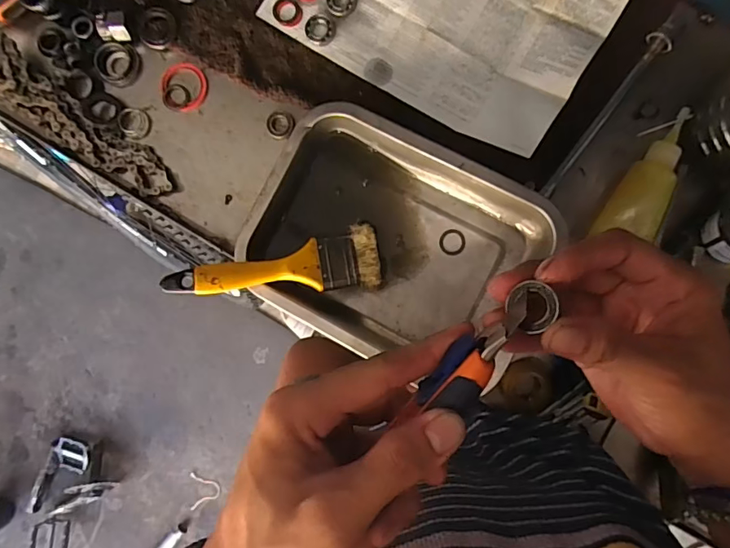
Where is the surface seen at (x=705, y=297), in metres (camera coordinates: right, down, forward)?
(0.170, 0.012, 0.237)

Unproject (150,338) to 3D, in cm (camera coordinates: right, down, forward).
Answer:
(-60.8, 18.4, 143.2)

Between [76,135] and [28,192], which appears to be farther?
[28,192]

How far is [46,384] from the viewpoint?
1463mm

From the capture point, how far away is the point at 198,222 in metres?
0.488

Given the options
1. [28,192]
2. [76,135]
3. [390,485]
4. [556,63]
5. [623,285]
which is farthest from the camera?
[28,192]

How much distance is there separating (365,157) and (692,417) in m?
0.327

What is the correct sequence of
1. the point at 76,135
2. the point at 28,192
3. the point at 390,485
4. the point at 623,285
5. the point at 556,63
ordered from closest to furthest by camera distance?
the point at 390,485, the point at 623,285, the point at 556,63, the point at 76,135, the point at 28,192

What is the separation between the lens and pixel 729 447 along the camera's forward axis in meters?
0.231

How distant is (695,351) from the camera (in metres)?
0.229

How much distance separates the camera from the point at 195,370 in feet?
4.653

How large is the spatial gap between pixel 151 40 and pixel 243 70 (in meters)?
0.098

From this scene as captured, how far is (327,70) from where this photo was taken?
18.56 inches

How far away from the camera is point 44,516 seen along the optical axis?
142.6 centimetres

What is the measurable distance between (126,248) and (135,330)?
234 mm

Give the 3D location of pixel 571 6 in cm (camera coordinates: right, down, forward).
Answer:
(18.9, -24.4, 44.0)

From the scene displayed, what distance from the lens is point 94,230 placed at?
1.453 metres

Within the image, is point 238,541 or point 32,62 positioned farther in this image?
point 32,62

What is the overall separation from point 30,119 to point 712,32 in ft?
2.114

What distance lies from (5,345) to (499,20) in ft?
5.324

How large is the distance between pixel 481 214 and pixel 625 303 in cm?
20.1

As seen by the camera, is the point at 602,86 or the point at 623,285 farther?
the point at 602,86

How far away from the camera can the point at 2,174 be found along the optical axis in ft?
4.902
